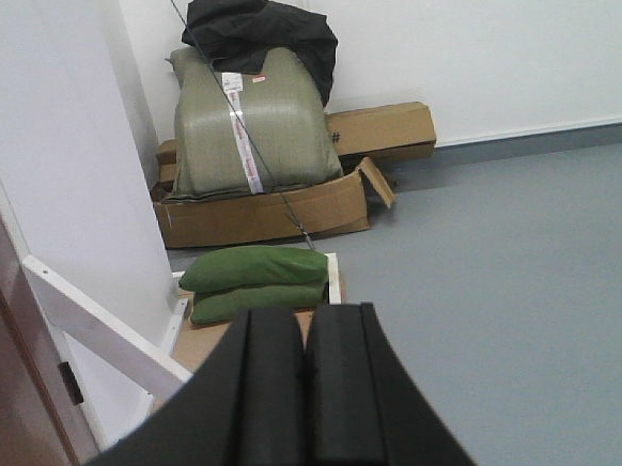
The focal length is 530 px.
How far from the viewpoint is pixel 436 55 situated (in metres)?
2.324

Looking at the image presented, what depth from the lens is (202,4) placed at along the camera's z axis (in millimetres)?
2045

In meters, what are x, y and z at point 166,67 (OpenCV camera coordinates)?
(-0.651, -0.743, 2.348)

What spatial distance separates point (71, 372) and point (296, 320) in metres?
1.098

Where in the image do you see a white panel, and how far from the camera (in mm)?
(59, 156), 1104 mm

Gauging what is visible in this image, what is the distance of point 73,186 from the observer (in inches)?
45.36

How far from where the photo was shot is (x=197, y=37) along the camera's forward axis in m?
2.031

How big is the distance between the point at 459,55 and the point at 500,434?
1683 millimetres

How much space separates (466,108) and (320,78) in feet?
2.440

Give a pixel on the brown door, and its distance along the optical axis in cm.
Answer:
(5, 402), 69.7 cm

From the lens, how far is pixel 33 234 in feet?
3.237

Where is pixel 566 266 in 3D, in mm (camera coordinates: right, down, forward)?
(817, 106, 1723)

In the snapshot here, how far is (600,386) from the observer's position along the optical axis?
4.210 ft

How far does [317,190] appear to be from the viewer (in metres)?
1.977

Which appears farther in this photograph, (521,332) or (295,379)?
(521,332)

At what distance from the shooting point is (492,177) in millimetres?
2396

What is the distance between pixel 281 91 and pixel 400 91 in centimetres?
68.8

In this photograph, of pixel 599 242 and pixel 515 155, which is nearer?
pixel 599 242

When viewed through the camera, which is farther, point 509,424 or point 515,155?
point 515,155
